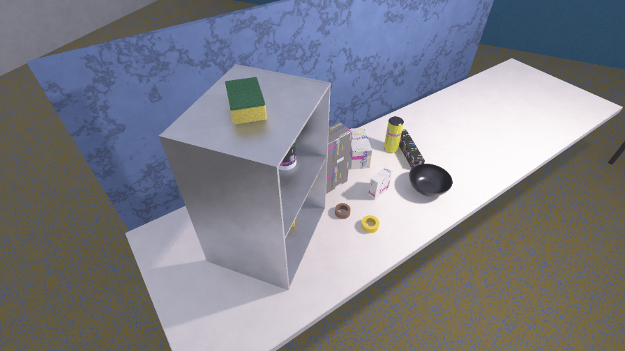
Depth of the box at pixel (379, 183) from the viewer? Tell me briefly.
113 centimetres.
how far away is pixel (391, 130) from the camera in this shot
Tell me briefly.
Roughly 126 centimetres.
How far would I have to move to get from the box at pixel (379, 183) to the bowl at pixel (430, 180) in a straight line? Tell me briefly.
approx 22 centimetres
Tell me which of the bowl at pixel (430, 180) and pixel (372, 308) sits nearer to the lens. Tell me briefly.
Closer: the bowl at pixel (430, 180)
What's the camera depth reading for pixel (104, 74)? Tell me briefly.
That's 98 centimetres.
